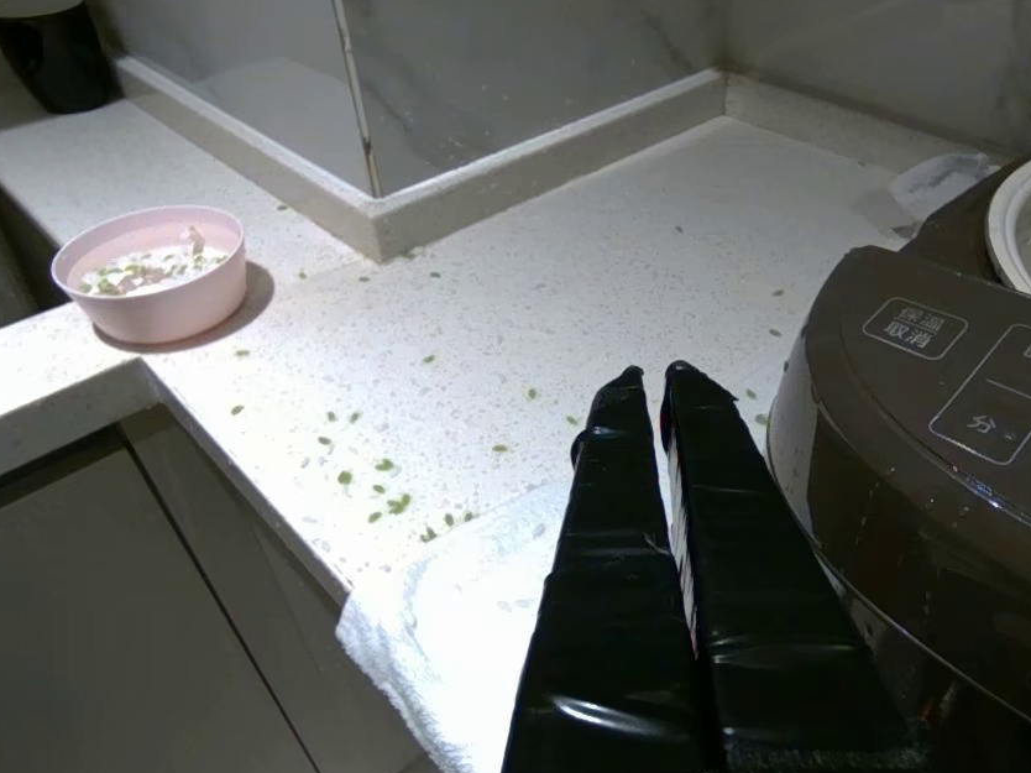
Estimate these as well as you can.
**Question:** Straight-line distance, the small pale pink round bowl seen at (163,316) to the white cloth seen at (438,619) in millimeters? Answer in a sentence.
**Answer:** In the real scene, the small pale pink round bowl seen at (163,316) and the white cloth seen at (438,619) are separated by 297 millimeters, point to point.

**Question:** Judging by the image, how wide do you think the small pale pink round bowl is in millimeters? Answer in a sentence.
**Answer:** Edge to edge, the small pale pink round bowl spans 117 millimeters.

